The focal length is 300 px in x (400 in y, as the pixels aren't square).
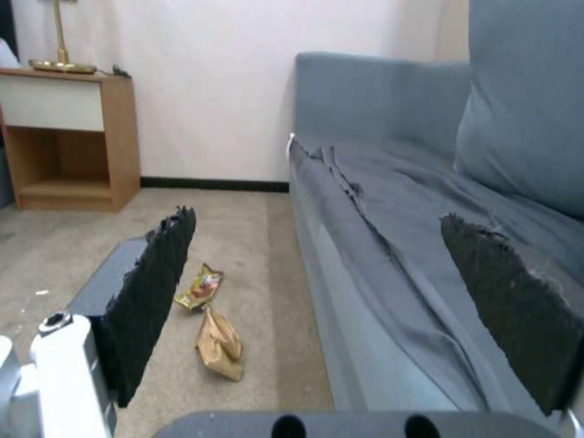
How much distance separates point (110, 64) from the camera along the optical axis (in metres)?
1.488

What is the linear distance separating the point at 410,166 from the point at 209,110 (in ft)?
3.689

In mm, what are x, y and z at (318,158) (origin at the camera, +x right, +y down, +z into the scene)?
(81, -144, 924)

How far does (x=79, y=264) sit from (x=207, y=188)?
0.771 m

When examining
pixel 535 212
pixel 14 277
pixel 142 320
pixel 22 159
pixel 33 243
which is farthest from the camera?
pixel 22 159

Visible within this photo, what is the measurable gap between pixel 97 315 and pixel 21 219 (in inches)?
61.46

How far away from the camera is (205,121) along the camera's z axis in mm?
1599

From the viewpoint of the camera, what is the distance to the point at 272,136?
1655 millimetres

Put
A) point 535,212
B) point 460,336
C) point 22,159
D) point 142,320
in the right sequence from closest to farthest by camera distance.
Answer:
point 142,320
point 460,336
point 535,212
point 22,159

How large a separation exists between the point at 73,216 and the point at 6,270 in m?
0.370

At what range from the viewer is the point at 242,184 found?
169.9 centimetres

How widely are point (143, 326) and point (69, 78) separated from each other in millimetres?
1459

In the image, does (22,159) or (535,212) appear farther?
(22,159)

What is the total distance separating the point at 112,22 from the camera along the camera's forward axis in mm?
1446

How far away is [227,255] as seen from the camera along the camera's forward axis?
1.109 metres

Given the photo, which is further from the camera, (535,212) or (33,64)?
(33,64)

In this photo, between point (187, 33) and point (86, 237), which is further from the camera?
point (187, 33)

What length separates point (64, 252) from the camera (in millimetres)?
1032

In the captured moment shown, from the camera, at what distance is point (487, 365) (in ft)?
0.849

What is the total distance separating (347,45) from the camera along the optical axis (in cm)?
157.1

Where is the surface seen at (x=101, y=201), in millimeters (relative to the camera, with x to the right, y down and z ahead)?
(-855, -64, 1323)

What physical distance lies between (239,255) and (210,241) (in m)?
0.150

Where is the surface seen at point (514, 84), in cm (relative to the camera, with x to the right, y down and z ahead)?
(55.9, -25.6, 74.2)
